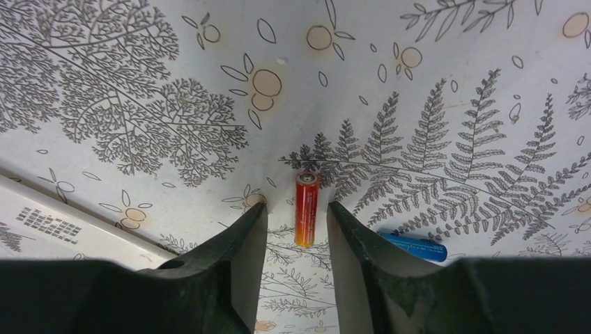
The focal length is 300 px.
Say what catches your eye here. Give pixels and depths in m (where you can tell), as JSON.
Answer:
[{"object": "floral cloth", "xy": [139, 83], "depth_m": 0.107}, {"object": "blue battery", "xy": [412, 246]}, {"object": "red battery", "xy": [306, 209], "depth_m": 0.144}]

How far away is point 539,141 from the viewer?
0.133 m

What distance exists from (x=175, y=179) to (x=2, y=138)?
0.218 feet

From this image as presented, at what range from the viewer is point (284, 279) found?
191 mm

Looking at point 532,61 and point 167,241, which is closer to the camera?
point 532,61

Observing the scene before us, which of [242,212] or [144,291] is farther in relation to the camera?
[242,212]

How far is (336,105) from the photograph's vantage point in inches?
4.60

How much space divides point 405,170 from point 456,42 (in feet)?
0.189

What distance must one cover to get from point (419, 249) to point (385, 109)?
3.43 inches

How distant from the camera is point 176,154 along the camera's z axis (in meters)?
0.127

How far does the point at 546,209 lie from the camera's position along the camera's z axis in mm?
161

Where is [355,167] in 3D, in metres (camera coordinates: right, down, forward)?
(0.026, -0.001, 0.137)

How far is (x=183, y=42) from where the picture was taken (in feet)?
0.326

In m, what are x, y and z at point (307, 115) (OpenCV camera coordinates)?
(0.004, -0.022, 0.119)

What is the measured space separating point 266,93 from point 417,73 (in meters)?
0.056

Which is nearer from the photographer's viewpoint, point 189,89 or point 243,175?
point 189,89

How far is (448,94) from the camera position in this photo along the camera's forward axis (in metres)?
0.116

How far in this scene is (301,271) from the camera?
186 mm
